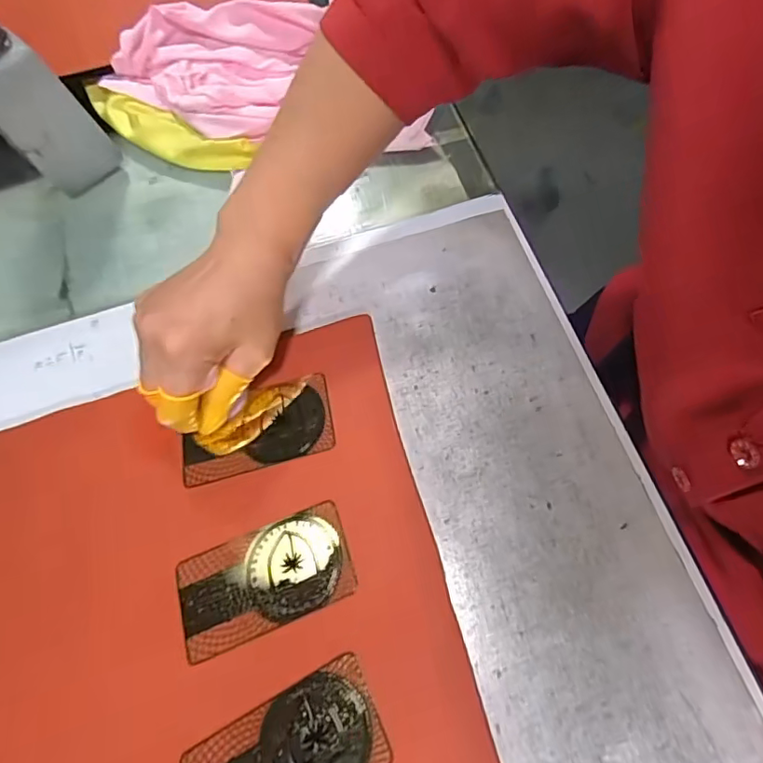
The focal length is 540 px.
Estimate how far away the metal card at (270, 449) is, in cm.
31.6
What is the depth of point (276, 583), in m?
0.273
